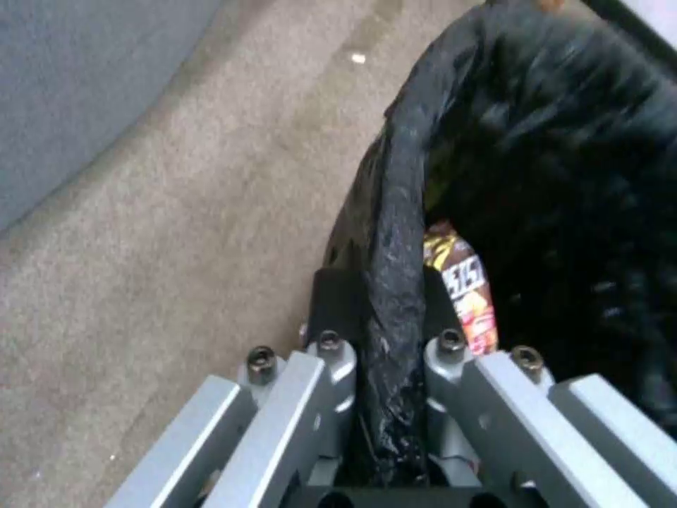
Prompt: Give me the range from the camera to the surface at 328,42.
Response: ~549mm

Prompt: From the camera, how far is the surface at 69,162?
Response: ~329mm

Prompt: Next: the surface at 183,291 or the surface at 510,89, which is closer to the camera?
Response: the surface at 510,89

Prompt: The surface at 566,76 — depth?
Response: ~159mm

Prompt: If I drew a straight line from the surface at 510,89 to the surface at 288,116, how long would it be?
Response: ~352mm

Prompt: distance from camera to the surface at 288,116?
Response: ~468mm

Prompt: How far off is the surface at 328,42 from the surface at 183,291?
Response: ~374mm

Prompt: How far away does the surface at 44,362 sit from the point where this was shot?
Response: ~290mm

